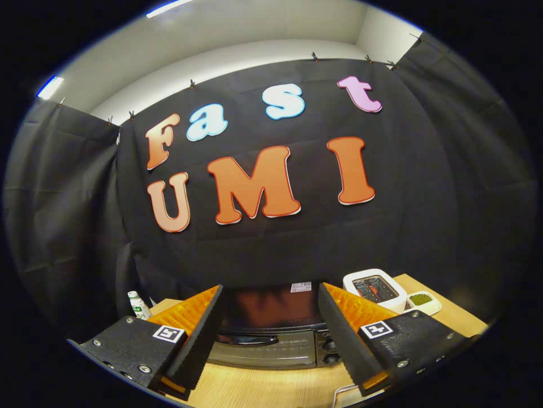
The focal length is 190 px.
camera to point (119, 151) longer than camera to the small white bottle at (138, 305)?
Yep
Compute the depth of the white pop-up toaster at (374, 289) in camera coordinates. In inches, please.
12.5 in
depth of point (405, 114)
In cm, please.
59.3 cm
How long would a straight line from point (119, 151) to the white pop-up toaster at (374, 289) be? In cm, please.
147.4 cm
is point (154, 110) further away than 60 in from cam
Nope
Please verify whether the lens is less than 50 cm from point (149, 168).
Nope
